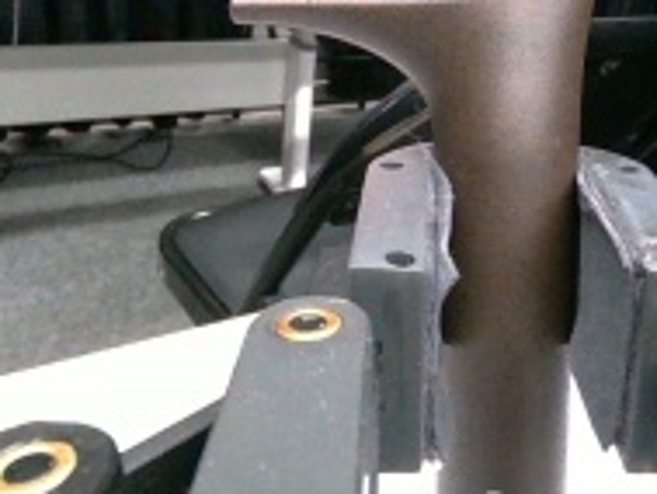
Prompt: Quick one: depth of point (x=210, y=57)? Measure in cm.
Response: Close to 158.1 cm.

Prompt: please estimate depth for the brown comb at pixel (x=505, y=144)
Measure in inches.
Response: Estimated at 3.6 in.

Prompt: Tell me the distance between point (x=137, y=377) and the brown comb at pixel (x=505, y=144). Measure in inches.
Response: The distance is about 11.7 in.

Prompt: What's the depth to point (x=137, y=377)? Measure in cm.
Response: It's roughly 36.0 cm from the lens.

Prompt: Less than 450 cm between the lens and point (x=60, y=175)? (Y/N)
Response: Y

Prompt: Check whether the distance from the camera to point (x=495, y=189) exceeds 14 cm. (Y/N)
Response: N

